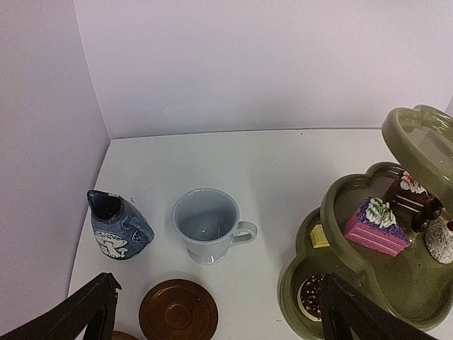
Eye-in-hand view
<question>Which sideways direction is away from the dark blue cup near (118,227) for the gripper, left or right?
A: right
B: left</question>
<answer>A</answer>
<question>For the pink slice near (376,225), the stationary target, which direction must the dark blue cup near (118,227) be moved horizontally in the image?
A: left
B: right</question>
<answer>B</answer>
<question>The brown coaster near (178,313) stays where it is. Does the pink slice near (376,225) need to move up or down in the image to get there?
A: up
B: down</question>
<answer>B</answer>
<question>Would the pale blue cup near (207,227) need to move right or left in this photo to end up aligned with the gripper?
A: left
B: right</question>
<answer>B</answer>
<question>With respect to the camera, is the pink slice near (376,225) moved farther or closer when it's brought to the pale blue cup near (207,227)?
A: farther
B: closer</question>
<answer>A</answer>
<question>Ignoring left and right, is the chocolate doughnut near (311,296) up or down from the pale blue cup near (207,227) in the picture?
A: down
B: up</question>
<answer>A</answer>
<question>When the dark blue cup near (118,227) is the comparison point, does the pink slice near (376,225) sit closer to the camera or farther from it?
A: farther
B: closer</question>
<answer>B</answer>
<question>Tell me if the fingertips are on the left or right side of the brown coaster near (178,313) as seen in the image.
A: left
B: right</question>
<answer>B</answer>
